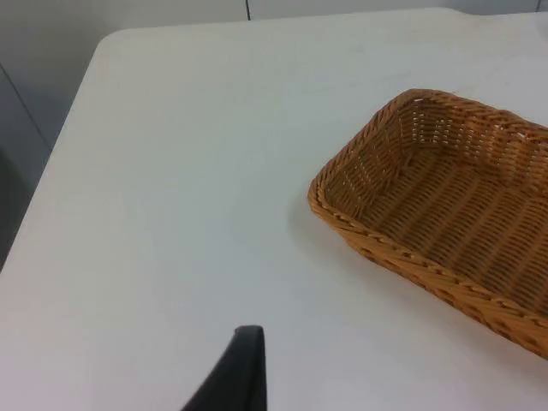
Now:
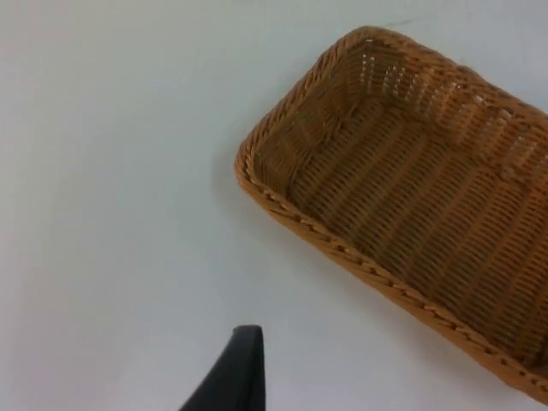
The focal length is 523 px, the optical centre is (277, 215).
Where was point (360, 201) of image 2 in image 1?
[423, 231]
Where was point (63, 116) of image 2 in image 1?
[164, 183]
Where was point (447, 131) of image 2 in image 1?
[498, 169]
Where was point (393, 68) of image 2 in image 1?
[441, 121]
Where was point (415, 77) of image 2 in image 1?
[462, 126]
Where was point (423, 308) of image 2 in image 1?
[489, 300]
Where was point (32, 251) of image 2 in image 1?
[138, 284]
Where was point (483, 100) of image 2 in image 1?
[525, 136]
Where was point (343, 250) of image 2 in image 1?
[409, 256]
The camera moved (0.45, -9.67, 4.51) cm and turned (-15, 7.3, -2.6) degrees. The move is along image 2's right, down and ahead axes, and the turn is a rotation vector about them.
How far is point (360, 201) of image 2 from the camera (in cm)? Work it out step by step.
In image 1: (423, 231)
Lens distortion: small
With the camera's turn undone = (423, 231) rotated by (15, -7.3, 2.6) degrees = (358, 98)
Parallax in y = 98 − 201 = -103 px
Pixels from centre = 98 − 215 = -117 px
Depth = (focal length × move down − pixels from centre × move ahead) / parallax = (523 × (-9.67) − (-117) × 4.51) / (-103) = (-5057.41 − (-527.67)) / (-103) = -4529.74 / (-103) = 44.0 cm
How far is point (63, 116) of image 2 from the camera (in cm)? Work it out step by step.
In image 1: (164, 183)
Lens distortion: small
With the camera's turn undone = (164, 183) rotated by (15, -7.3, 2.6) degrees = (88, 28)
Parallax in y = 28 − 116 = -88 px
Pixels from centre = 28 − 215 = -187 px
Depth = (focal length × move down − pixels from centre × move ahead) / parallax = (523 × (-9.67) − (-187) × 4.51) / (-88) = (-5057.41 − (-843.37)) / (-88) = -4214.04 / (-88) = 47.9 cm
